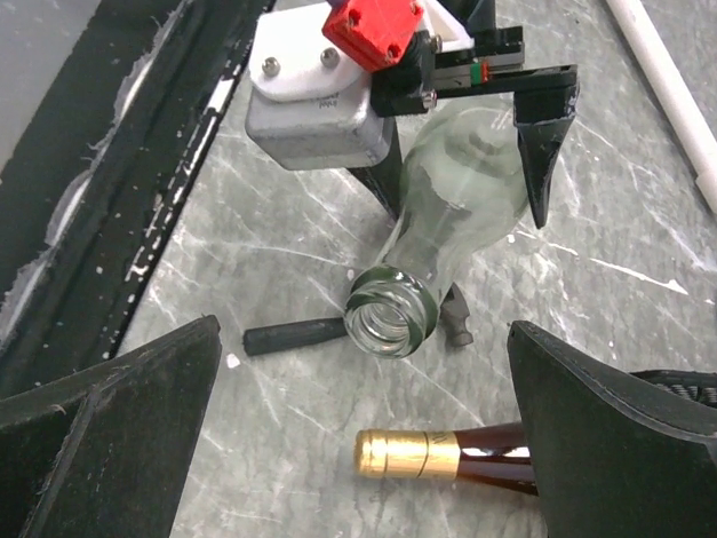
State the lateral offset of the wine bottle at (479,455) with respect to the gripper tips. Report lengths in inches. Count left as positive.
-2.7
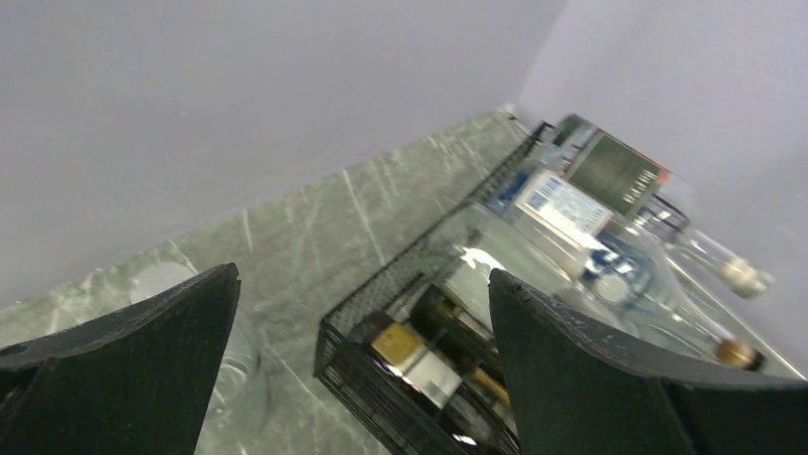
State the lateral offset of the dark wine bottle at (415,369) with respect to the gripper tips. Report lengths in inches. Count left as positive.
-1.4
